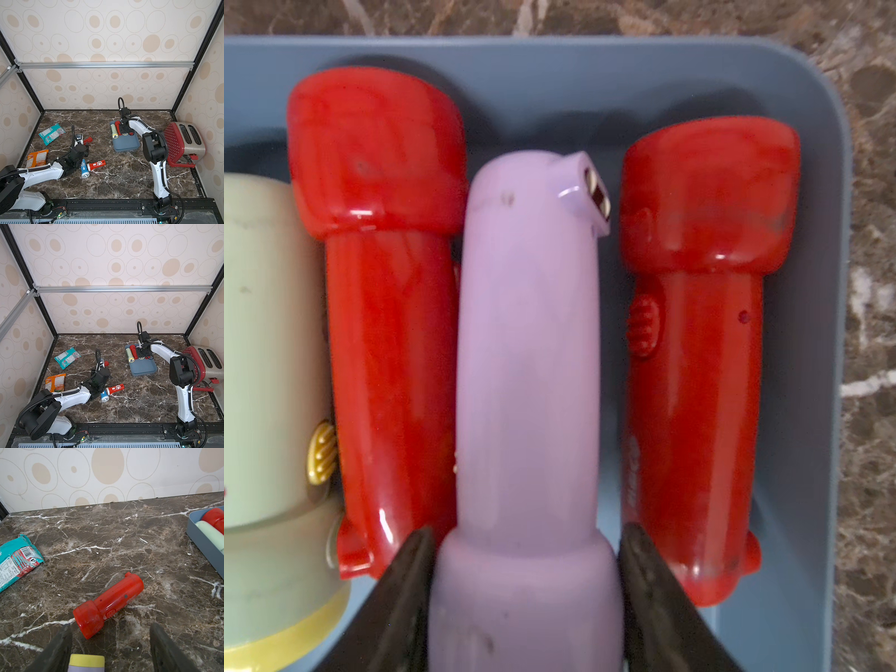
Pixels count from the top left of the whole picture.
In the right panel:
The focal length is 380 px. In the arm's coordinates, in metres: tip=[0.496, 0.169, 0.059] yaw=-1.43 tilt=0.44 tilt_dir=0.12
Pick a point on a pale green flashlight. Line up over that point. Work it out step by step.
Pale green flashlight: at (246, 348)
Spot straight below the gripper: (526, 549)
Gap right in the picture ≈ -0.072 m
Gap up in the picture ≈ 0.048 m
Picture right, in the arm's axes = (cos(yaw), sin(yaw)) = (cos(-1.43), sin(-1.43)) = (0.140, -0.990)
Picture up, in the arm's axes = (-sin(yaw), cos(yaw)) = (0.990, 0.140)
Move = gap right × picture right + gap up × picture up = -0.072 × (0.140, -0.990) + 0.048 × (0.990, 0.140) = (0.037, 0.078) m
New position = tip + move = (0.496, 0.169) + (0.037, 0.078) = (0.533, 0.247) m
Length of the move = √(0.037² + 0.078²) = 0.086 m
Already lined up (within 0.02 m)? 0.086 ≥ 0.02, so no
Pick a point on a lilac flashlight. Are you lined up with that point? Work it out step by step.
Lilac flashlight: at (527, 377)
Spot straight below the gripper: (526, 549)
Gap right in the picture ≈ 0.000 m
Gap up in the picture ≈ 0.042 m
Picture right, in the arm's axes = (cos(yaw), sin(yaw)) = (cos(-1.43), sin(-1.43)) = (0.140, -0.990)
Picture up, in the arm's axes = (-sin(yaw), cos(yaw)) = (0.990, 0.140)
Move = gap right × picture right + gap up × picture up = 0.000 × (0.140, -0.990) + 0.042 × (0.990, 0.140) = (0.042, 0.006) m
New position = tip + move = (0.496, 0.169) + (0.042, 0.006) = (0.538, 0.175) m
Length of the move = √(0.042² + 0.006²) = 0.042 m
Lined up (within 0.02 m)? 0.042 ≥ 0.02, so no
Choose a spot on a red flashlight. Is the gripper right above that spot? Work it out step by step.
Red flashlight: at (392, 290)
Spot straight below the gripper: (526, 549)
Gap right in the picture ≈ -0.034 m
Gap up in the picture ≈ 0.061 m
Picture right, in the arm's axes = (cos(yaw), sin(yaw)) = (cos(-1.43), sin(-1.43)) = (0.140, -0.990)
Picture up, in the arm's axes = (-sin(yaw), cos(yaw)) = (0.990, 0.140)
Move = gap right × picture right + gap up × picture up = -0.034 × (0.140, -0.990) + 0.061 × (0.990, 0.140) = (0.056, 0.042) m
New position = tip + move = (0.496, 0.169) + (0.056, 0.042) = (0.552, 0.211) m
Length of the move = √(0.056² + 0.042²) = 0.070 m
Lined up (within 0.02 m)? 0.070 ≥ 0.02, so no
